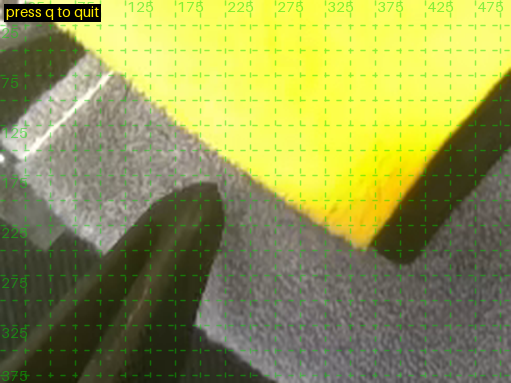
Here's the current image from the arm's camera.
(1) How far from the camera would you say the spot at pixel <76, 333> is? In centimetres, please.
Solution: 9.5 centimeters
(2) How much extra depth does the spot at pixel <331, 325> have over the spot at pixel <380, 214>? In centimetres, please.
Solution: 2.2 centimeters
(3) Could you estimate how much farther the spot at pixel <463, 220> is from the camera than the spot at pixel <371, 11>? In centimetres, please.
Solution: 2.4 centimeters
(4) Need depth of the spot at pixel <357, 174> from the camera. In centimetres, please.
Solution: 12.3 centimeters
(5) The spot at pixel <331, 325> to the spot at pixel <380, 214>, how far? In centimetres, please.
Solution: 3.4 centimeters
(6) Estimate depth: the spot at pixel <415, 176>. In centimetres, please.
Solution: 12.3 centimeters
